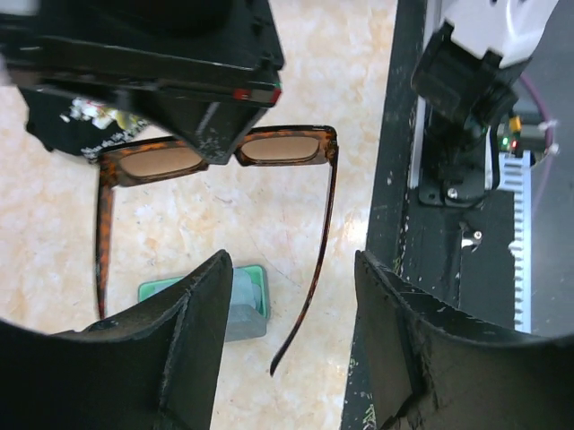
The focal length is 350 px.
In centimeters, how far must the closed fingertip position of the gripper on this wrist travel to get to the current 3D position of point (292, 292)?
26.6

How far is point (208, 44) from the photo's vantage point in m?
0.123

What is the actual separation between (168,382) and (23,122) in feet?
2.284

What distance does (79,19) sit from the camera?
0.106m

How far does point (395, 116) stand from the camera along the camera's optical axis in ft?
1.488

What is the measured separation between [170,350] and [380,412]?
0.068 m

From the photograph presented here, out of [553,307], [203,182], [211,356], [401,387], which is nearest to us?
[401,387]

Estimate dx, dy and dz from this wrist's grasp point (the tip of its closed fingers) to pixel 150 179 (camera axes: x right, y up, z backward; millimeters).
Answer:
(-91, 42, -74)

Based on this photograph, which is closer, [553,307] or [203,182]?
[553,307]

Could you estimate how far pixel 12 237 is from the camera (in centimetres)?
51.5

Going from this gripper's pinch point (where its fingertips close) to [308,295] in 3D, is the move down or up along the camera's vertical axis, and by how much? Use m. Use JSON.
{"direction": "down", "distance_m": 0.071}

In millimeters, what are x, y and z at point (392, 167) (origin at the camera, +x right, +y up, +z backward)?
(125, 60, -435)

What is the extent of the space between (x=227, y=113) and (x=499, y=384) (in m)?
0.160

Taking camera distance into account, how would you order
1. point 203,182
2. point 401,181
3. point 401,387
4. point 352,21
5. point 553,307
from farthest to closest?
point 352,21 → point 203,182 → point 401,181 → point 553,307 → point 401,387

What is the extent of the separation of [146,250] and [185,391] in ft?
1.345

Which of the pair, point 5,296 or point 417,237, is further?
point 5,296

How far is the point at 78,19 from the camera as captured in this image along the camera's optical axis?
0.346 ft

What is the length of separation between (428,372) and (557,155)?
0.434m

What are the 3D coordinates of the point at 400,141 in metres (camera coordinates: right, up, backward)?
(0.138, 0.094, -0.443)

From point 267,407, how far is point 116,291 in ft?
0.795

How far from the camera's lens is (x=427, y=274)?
0.379m

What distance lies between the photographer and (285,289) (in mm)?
408

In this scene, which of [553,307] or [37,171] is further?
[37,171]

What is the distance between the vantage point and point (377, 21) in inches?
19.91

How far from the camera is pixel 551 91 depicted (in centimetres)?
41.6

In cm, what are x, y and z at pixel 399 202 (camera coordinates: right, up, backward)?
(12.9, 1.5, -42.0)

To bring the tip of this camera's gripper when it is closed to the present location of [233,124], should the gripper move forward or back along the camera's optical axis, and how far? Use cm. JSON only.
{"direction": "forward", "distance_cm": 3.7}
